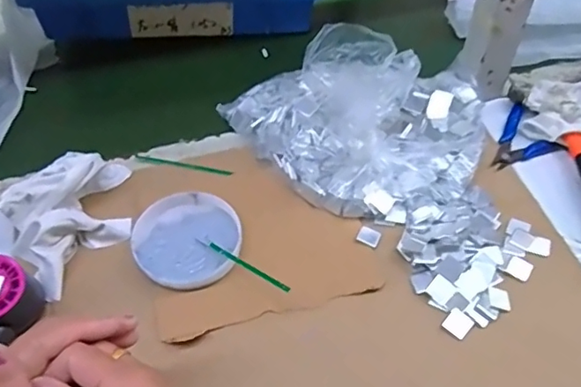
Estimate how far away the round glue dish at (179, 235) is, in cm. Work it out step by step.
Edge pixels: (130, 241), (242, 241)
True span ≈ 10.6 cm
Apparent span = 242 - 130 = 112 px
Focal length ≈ 560 px
Depth = focal length * true span / apparent span = 560 * 10.6 / 112 = 53.0 cm
